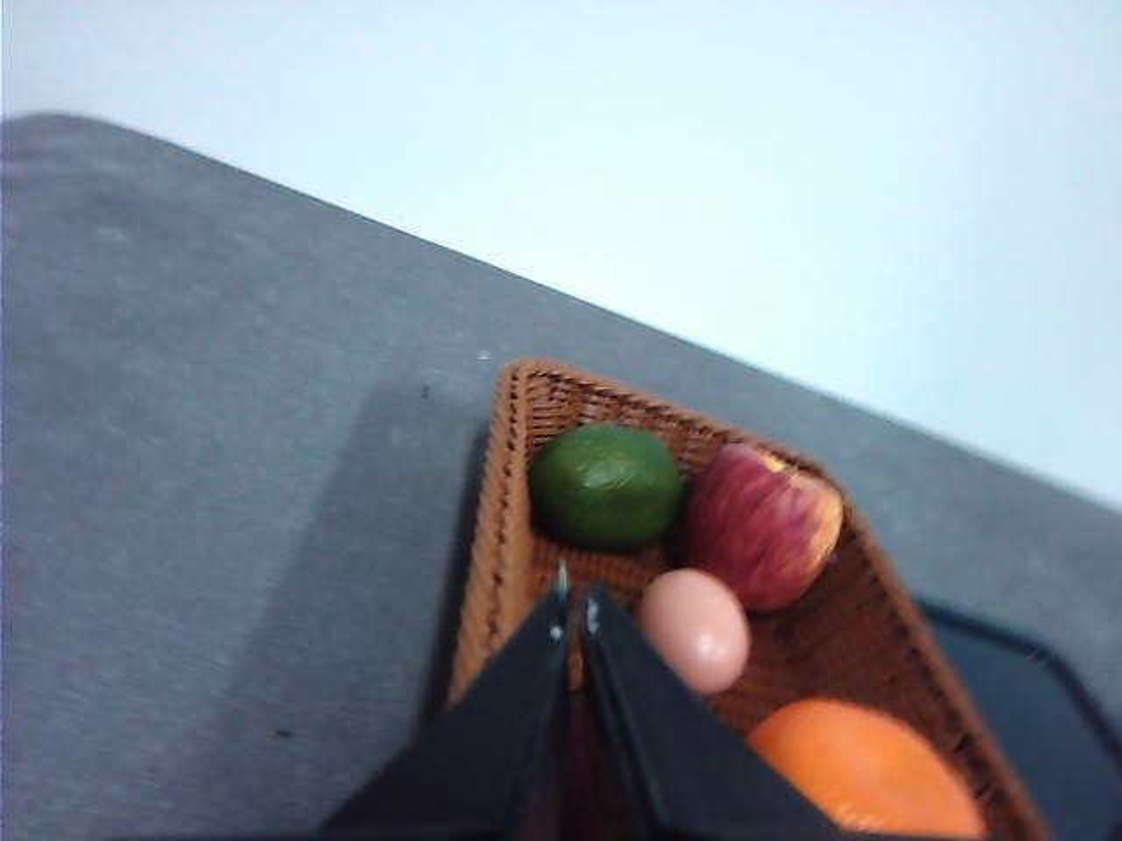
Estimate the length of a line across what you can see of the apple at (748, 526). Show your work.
Real size ≈ 6.9 cm
Edges: (689, 496), (825, 566)
Apparent size = √((825 − 689)² + (566 − 496)²) = 153 px
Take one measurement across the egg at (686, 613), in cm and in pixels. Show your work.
Real size ≈ 5.0 cm
Edges: (657, 579), (738, 673)
Apparent size = √((738 − 657)² + (673 − 579)²) = 124 px
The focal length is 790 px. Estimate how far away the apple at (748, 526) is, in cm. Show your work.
Distance from the camera = focal length × real size ÷ apparent size = 790 × 6.9 ÷ 153 = 35.6 cm
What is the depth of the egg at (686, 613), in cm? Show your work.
Distance from the camera = focal length × real size ÷ apparent size = 790 × 5.0 ÷ 124 = 31.9 cm
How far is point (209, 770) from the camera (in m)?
0.232
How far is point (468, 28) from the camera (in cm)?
63.5
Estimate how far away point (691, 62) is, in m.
0.650
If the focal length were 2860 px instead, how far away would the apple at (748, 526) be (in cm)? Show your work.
Distance from the camera = focal length × real size ÷ apparent size = 2860 × 6.9 ÷ 153 = 129.0 cm
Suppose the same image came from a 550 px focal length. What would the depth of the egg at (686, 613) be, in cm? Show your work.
Distance from the camera = focal length × real size ÷ apparent size = 550 × 5.0 ÷ 124 = 22.2 cm
